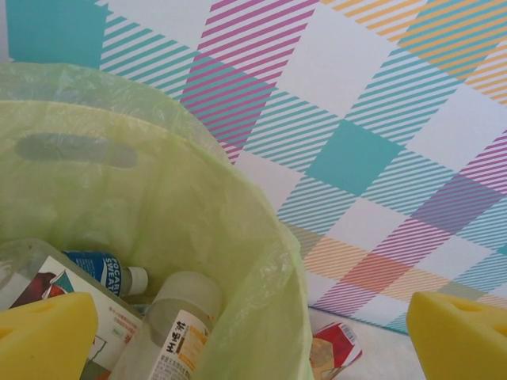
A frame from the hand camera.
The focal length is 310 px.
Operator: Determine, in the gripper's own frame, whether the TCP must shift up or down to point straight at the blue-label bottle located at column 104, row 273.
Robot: down
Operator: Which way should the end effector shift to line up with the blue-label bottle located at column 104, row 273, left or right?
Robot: left
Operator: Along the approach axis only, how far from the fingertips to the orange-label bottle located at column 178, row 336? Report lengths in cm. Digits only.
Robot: 8.7
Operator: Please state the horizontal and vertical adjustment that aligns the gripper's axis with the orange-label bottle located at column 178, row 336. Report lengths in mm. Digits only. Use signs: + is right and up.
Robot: [-51, -121]
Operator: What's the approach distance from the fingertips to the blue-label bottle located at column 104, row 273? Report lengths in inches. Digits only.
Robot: 6.3
